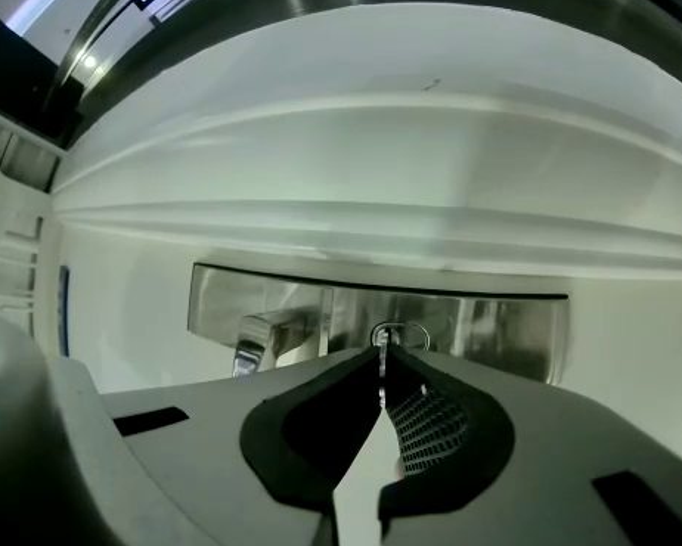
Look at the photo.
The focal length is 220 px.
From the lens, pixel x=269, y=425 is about 5 centimetres away.
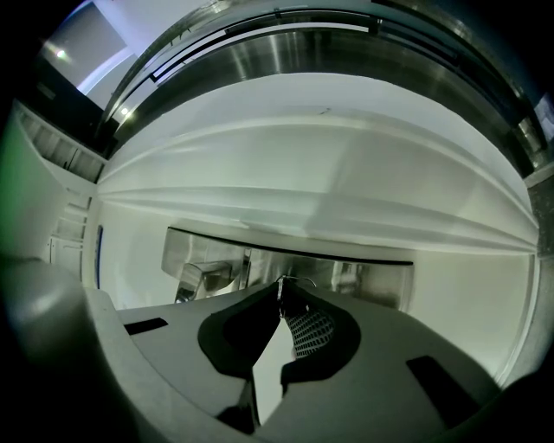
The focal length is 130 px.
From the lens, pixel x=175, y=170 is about 14 centimetres away.
